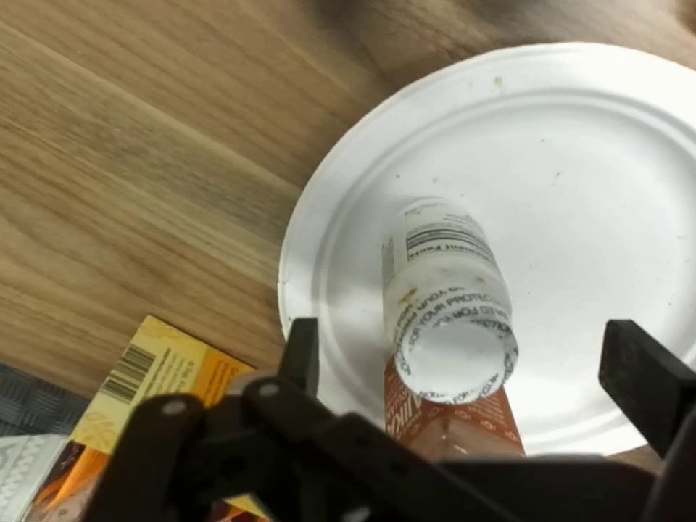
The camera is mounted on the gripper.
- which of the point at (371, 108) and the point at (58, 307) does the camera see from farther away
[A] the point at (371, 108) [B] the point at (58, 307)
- [B]
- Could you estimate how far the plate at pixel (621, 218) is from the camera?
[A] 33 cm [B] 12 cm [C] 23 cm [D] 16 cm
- [C]
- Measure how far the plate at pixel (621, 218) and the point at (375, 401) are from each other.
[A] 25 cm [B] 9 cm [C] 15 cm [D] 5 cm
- [C]
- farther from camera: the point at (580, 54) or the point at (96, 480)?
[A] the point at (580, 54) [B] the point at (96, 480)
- [B]
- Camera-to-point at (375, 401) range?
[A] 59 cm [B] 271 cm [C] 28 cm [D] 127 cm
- [C]
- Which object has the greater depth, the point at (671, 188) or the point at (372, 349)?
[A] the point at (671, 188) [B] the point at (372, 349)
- [B]
